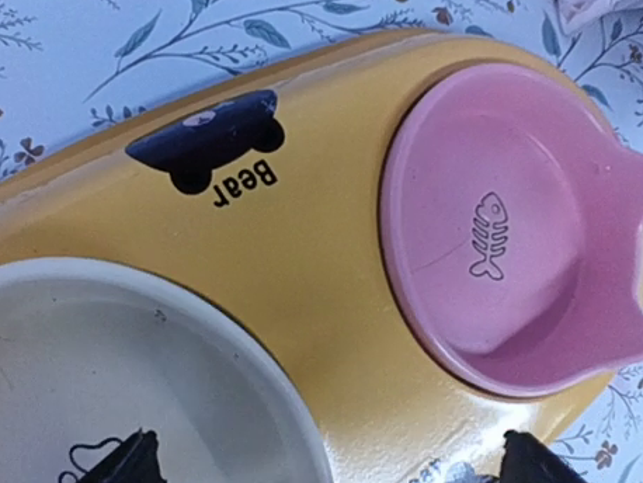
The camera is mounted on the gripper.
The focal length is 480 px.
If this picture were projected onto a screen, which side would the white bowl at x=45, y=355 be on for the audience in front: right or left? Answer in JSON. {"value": "left"}
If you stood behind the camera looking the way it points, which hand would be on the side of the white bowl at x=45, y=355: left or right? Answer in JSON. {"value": "left"}
